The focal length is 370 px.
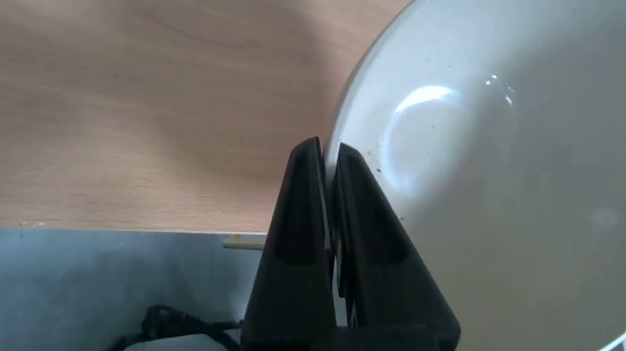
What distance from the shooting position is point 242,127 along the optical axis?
8.41 inches

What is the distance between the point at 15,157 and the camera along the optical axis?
0.493 feet

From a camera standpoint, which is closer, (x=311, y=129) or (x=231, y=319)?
(x=311, y=129)

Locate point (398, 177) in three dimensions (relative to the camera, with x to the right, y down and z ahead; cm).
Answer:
(4.3, 0.1, 18.9)

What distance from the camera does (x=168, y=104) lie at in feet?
0.630

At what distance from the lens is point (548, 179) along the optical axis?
19.3cm

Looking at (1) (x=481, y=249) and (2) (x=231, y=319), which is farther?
(2) (x=231, y=319)

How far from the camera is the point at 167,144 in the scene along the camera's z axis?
0.616 ft

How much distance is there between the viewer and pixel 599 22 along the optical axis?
0.154 meters

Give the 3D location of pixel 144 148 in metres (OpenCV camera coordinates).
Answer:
(-0.084, -0.013, 0.181)

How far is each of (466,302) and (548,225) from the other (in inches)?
2.30

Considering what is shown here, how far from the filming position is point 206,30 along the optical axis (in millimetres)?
215

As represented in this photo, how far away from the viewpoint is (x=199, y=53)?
0.209 meters

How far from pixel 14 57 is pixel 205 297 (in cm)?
87.8

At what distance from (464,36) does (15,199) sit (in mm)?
204

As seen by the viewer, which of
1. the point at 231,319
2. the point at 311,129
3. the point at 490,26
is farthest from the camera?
the point at 231,319

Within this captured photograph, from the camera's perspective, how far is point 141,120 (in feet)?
0.599

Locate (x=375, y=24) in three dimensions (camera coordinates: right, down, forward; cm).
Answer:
(5.1, -12.4, 30.1)

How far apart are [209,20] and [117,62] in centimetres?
6.2

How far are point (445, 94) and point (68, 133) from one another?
0.181 m

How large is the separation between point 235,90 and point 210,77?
16 millimetres

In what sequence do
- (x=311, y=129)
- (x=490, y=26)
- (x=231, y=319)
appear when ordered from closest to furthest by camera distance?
(x=490, y=26) < (x=311, y=129) < (x=231, y=319)
